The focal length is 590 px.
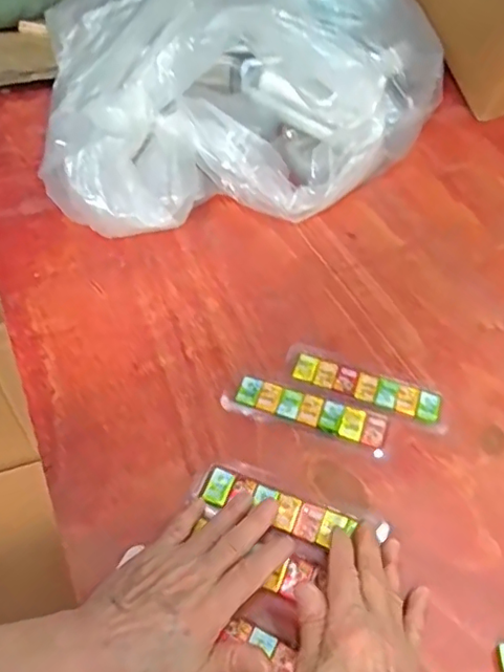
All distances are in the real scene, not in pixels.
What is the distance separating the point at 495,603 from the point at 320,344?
235 mm

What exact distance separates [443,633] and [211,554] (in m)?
0.156

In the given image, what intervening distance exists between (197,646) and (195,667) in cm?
1.0

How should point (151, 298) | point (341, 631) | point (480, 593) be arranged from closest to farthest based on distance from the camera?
point (341, 631)
point (480, 593)
point (151, 298)

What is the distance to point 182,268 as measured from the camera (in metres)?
0.566

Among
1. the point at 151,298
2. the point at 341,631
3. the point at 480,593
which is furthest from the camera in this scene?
the point at 151,298

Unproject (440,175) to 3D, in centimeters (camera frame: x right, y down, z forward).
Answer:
(21.3, -18.1, 66.9)

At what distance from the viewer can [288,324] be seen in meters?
0.528

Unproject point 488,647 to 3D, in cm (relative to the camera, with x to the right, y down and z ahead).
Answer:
(14.9, 19.5, 36.7)

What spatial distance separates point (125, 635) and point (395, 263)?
0.409m

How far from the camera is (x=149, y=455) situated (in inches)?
17.42

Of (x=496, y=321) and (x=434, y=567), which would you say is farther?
(x=496, y=321)

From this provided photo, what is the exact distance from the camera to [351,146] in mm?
600

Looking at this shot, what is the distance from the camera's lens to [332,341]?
517mm

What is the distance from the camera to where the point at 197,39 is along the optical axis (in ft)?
1.847

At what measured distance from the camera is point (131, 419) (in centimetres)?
46.3

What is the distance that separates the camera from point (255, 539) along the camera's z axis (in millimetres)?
382

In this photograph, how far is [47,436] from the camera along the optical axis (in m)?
0.451

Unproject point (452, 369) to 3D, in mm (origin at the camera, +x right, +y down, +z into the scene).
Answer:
(172, 29, 506)

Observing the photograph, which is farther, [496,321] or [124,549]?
[496,321]

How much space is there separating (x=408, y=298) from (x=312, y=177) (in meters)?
0.160

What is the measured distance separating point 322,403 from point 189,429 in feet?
0.352

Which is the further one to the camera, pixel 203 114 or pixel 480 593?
pixel 203 114
